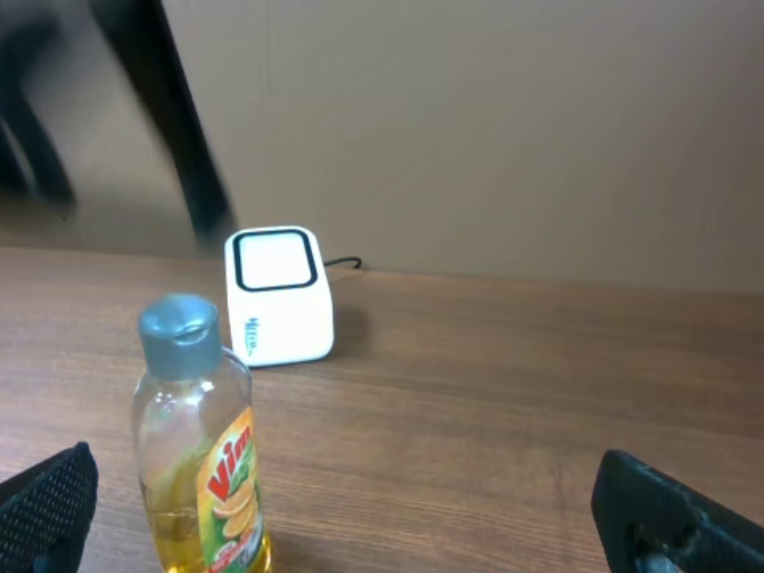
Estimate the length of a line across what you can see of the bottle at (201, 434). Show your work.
Physical size ≈ 5.0 cm
Opposite edges: (133, 443), (253, 429)
Size in the image = √((253 − 133)² + (443 − 429)²) = 121 px
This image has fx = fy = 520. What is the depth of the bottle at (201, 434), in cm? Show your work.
Distance = focal length × physical size ÷ size in the image = 520 × 5.0 ÷ 121 = 21.5 cm
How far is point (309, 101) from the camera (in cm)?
56.9
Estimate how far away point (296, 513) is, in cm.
31.3
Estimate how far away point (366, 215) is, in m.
0.617
